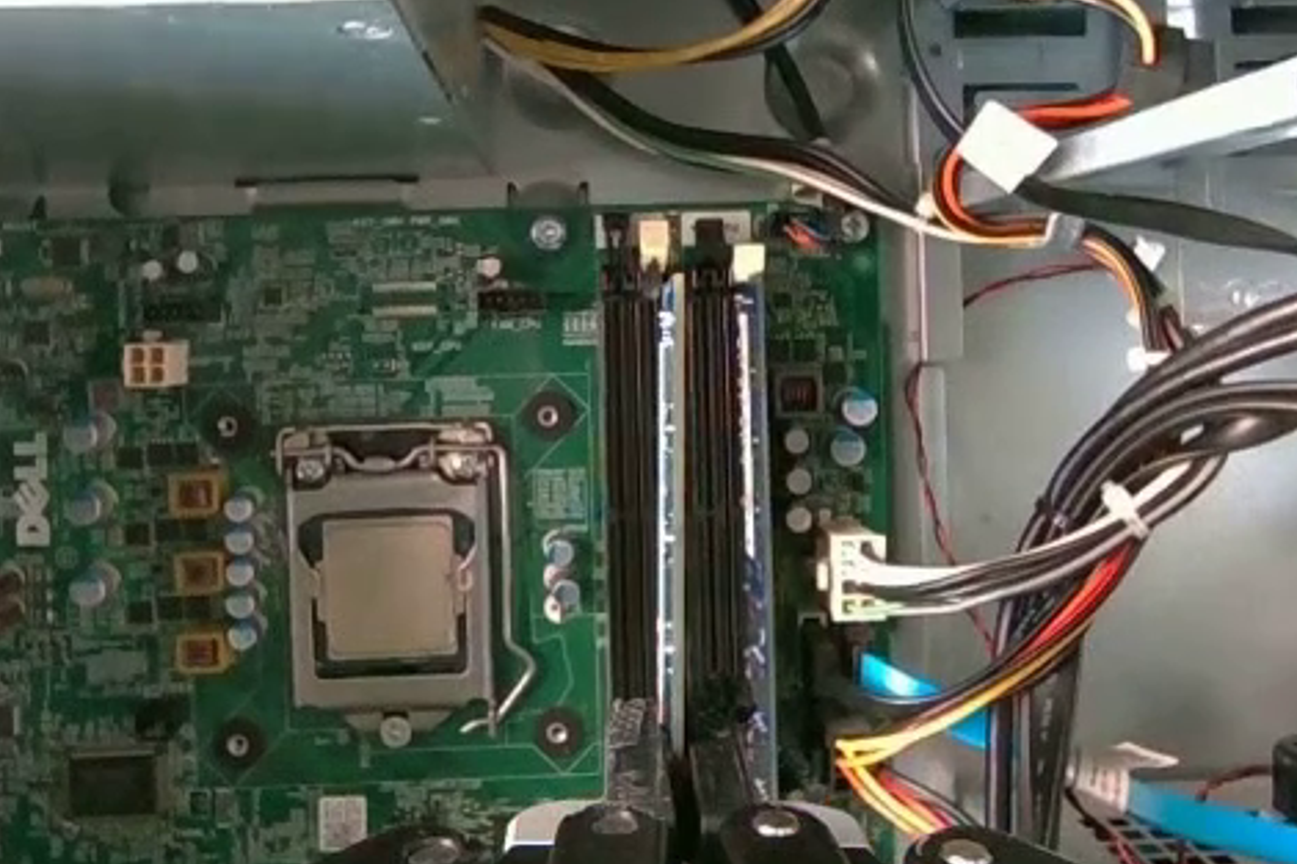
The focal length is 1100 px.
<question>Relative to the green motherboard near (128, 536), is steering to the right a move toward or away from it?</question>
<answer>Away from</answer>
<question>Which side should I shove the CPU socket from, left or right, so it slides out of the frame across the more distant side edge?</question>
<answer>Left</answer>
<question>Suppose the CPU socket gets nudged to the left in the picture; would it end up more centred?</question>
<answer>No</answer>
